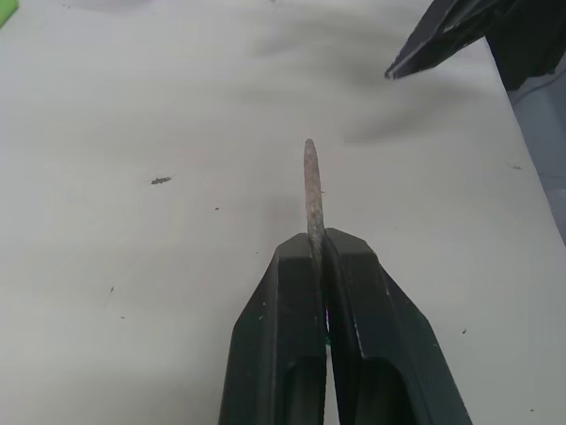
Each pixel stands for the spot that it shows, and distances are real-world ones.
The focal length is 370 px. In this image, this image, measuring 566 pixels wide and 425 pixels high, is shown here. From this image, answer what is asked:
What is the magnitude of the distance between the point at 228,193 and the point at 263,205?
0.046 feet

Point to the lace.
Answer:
(310,188)

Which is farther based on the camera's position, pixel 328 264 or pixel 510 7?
pixel 510 7

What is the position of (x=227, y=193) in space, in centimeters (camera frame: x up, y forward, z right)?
(0.7, 14.1, -2.1)

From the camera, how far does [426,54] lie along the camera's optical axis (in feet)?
0.433

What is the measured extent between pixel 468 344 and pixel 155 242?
0.108 metres

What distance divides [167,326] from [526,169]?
16.5 centimetres

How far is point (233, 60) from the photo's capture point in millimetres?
186

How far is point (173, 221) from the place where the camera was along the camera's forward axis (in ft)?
0.432

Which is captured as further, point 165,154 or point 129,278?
point 165,154

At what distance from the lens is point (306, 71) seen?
185 mm

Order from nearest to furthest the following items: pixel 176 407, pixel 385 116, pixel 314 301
pixel 314 301
pixel 176 407
pixel 385 116

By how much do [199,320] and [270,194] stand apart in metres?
0.053

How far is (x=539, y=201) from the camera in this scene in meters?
0.157

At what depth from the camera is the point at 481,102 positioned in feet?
0.625

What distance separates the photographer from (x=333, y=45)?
0.200 m

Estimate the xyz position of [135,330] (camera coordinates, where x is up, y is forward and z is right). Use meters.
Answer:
(-0.035, 0.109, -0.043)

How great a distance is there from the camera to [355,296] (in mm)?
67
